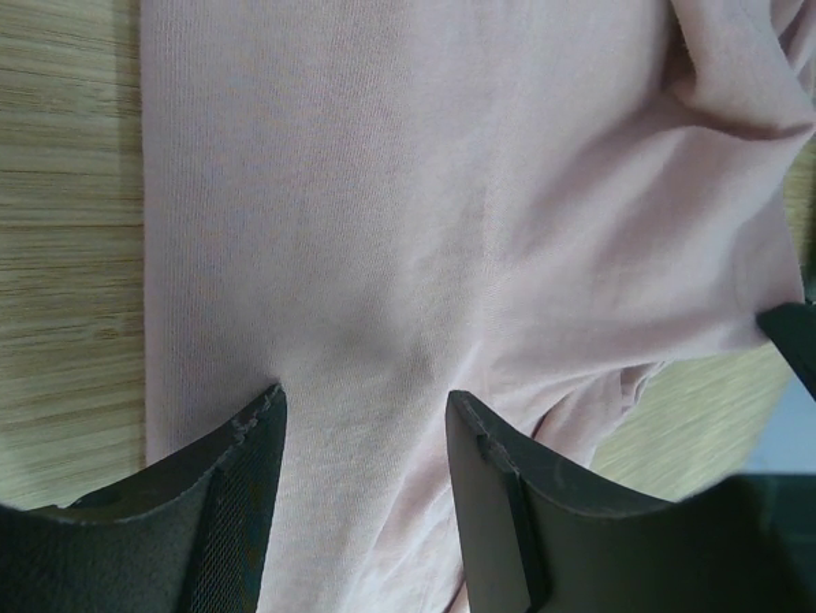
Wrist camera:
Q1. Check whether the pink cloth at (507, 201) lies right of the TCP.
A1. yep

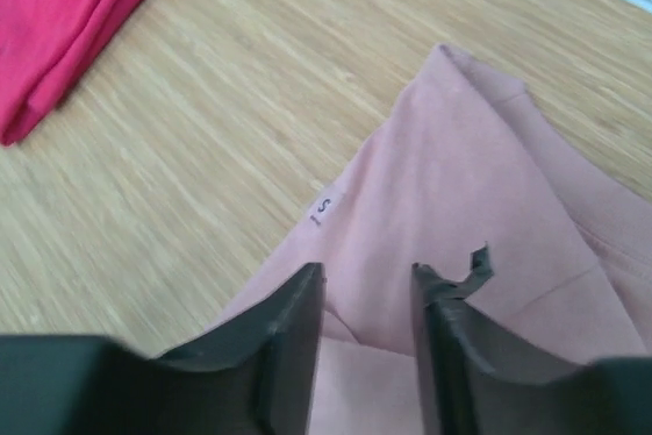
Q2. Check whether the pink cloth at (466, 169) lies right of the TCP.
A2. yep

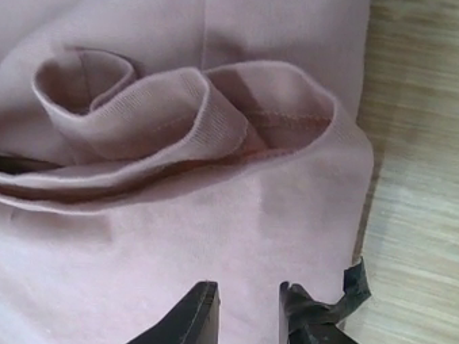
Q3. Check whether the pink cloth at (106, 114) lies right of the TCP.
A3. nope

